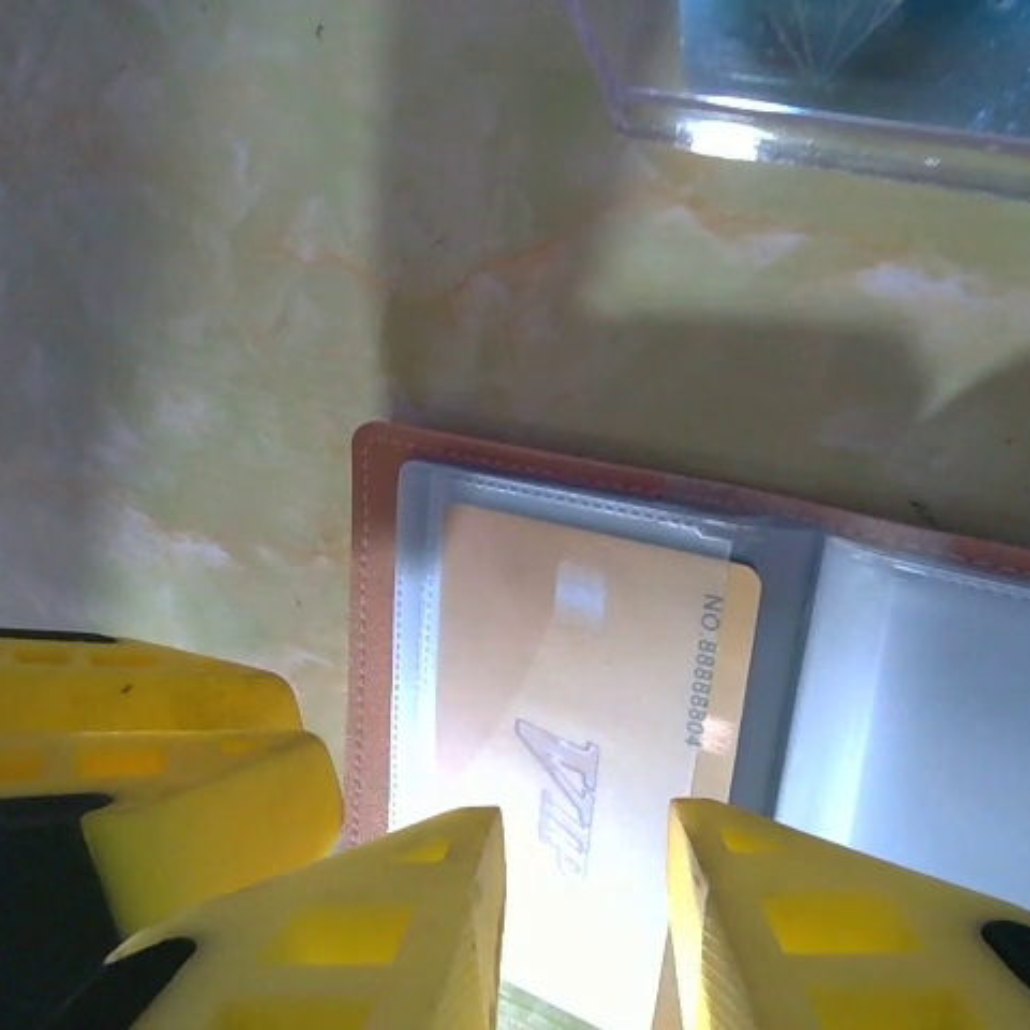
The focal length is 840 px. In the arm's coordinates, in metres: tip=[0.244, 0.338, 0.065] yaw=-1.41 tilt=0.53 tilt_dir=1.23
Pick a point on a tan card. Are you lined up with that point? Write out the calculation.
Tan card: at (595, 649)
Going straight down, the gripper lands at: (700, 713)
Gap right in the image ≈ -0.017 m
Gap up in the image ≈ 0.008 m
Image right, in the arm's axes = (cos(yaw), sin(yaw)) = (cos(-1.41), sin(-1.41)) = (0.160, -0.987)
Image up, in the arm's axes = (-sin(yaw), cos(yaw)) = (0.987, 0.160)
Move = gap right * image right + gap up * image up = -0.017 * (0.160, -0.987) + 0.008 * (0.987, 0.160) = (0.005, 0.018) m
Goal = tip + move = (0.244, 0.338) + (0.005, 0.018) = (0.249, 0.356) m
Length of the move = sqrt(0.005^2 + 0.018^2) = 0.019 m
Lined up (within 0.02 m)? 0.019 < 0.02, so yes
